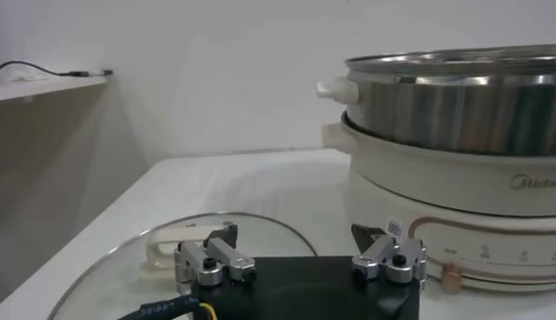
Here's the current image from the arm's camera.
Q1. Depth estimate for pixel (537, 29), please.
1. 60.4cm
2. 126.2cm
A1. 1

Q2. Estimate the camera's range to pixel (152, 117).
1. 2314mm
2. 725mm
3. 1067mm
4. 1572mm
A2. 2

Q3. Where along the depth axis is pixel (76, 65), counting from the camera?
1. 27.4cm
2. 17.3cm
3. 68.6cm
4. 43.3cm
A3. 3

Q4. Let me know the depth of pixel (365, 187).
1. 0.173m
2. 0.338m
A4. 2

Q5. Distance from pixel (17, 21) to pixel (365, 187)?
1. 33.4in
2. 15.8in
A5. 1

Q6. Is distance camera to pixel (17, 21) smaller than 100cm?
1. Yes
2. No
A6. 1

